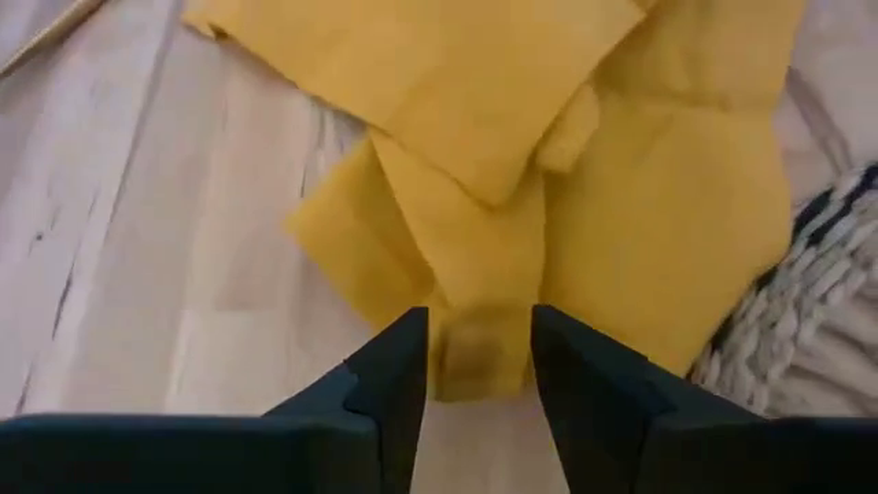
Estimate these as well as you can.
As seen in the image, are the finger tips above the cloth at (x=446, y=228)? no
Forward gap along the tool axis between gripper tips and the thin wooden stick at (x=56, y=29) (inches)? about 6.4in
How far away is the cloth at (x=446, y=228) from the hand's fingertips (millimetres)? about 34mm
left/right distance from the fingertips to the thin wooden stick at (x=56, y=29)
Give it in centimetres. left 21.6cm
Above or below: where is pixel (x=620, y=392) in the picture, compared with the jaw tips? below
